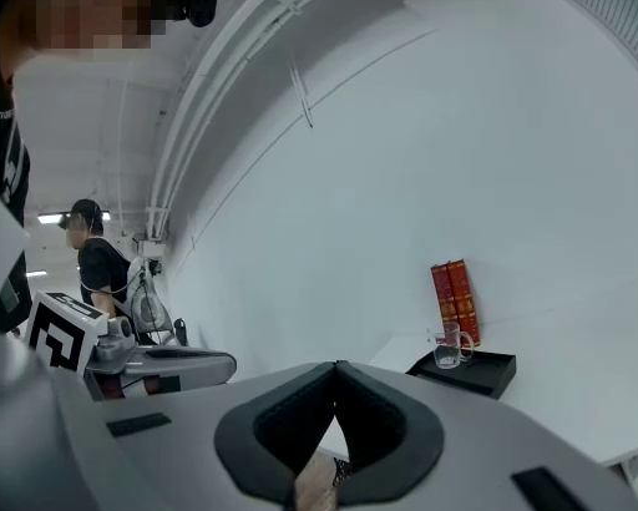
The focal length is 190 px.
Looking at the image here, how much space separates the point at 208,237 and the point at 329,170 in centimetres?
180.1

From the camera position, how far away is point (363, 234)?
2.768ft

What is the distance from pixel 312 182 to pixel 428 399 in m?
1.088

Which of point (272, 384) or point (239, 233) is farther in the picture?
point (239, 233)

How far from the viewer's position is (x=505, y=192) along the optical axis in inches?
18.26

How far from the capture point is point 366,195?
823mm

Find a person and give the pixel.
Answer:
[94,254]

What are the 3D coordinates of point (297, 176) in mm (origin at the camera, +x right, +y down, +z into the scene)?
(-136, -480, 1107)

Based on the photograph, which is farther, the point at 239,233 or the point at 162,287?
the point at 162,287

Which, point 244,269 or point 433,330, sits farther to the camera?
point 244,269

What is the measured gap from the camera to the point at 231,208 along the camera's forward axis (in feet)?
5.558

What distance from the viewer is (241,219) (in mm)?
1569

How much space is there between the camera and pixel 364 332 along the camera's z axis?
854 millimetres

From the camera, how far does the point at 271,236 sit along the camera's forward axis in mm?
1296

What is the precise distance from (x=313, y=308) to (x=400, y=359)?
621mm

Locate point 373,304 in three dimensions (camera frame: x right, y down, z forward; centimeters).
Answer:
(24.7, 22.6, 82.1)

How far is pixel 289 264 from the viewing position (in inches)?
46.38

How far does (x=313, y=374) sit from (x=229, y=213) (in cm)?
188.4
